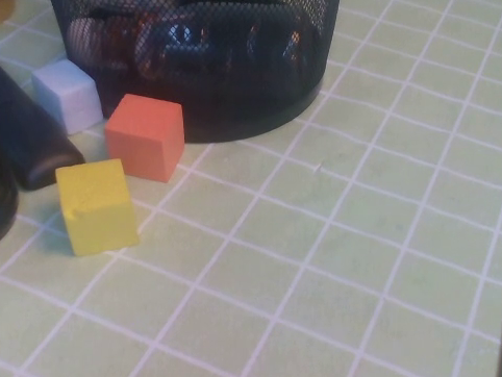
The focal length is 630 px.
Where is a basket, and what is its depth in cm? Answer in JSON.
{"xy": [255, 88], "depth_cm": 42.3}
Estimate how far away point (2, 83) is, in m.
0.423
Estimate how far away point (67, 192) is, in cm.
34.3
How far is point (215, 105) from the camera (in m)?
0.423
